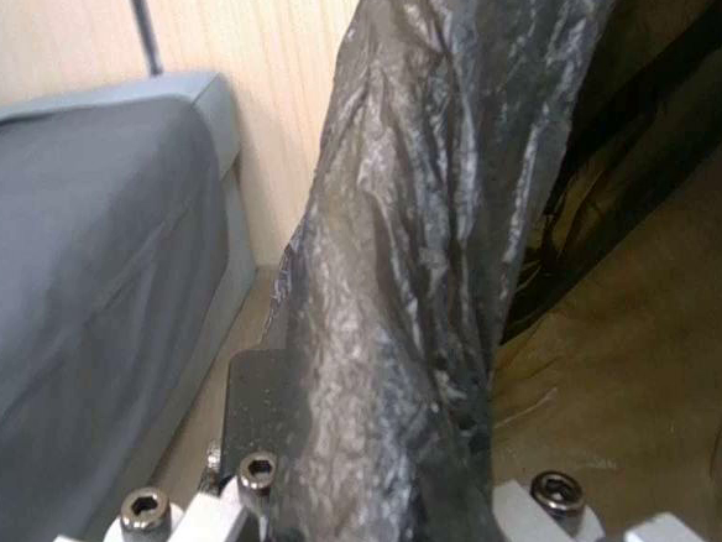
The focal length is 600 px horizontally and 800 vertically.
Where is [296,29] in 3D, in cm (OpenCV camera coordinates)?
(-9.1, -24.7, 83.2)

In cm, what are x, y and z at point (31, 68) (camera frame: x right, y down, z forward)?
(-55.2, -25.6, 95.0)

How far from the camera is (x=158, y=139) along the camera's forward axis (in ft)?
2.343

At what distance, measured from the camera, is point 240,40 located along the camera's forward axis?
857mm

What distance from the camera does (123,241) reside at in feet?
1.993

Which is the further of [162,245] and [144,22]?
[144,22]

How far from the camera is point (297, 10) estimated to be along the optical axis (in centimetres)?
81.6

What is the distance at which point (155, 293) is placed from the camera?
2.148ft

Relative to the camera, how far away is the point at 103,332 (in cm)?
56.4

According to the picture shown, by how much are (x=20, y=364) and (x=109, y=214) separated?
17.3cm

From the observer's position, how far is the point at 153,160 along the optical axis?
690mm

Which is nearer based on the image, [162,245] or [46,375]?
[46,375]

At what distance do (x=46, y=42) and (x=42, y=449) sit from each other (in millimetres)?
633

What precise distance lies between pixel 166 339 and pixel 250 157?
346mm

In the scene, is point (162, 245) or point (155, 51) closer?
point (162, 245)

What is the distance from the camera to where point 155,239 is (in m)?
0.662

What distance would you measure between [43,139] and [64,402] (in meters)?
0.383
